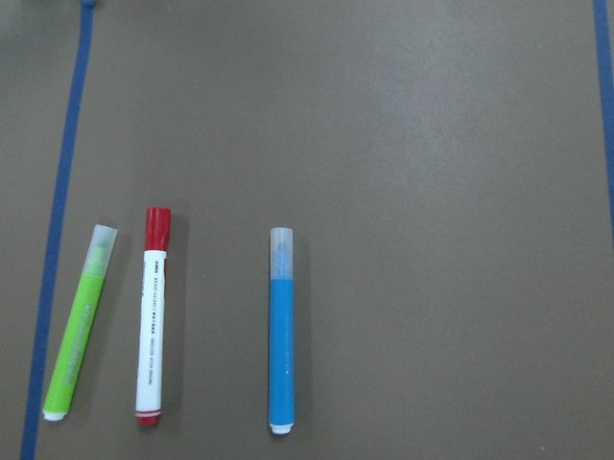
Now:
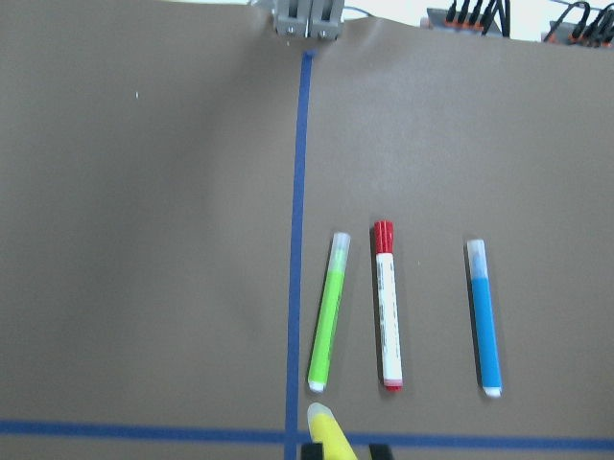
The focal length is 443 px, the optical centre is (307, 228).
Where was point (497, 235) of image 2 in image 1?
[314, 219]
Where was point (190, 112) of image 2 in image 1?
out of view
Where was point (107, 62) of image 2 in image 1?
out of view
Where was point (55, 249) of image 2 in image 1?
out of view
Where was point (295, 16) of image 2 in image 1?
out of view
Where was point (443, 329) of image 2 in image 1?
[228, 344]
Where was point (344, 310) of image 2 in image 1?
[105, 321]
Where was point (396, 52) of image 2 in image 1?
out of view
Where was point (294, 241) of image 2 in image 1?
[52, 237]
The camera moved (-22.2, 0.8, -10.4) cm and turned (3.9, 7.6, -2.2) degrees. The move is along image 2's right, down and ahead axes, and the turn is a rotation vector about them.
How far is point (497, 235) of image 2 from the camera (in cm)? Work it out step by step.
Match in image 1: (314, 219)
Lens distortion: small
Without the rotation = (314, 219) rotated by (-3.9, -7.6, 2.2) degrees = (255, 248)
Parallax in x = 255 - 497 = -242 px
Pixels from centre = 255 - 307 = -52 px
Depth = (focal length * move right - pixels from centre * move ahead) / parallax = (443 * (-22.2) - (-52) * (-10.4)) / (-242) = (-9834.6 - 540.8) / (-242) = -10375.4 / (-242) = 42.9 cm
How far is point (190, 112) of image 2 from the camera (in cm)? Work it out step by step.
Match in image 1: out of view, so can't triangulate
Depth: about 43.0 cm
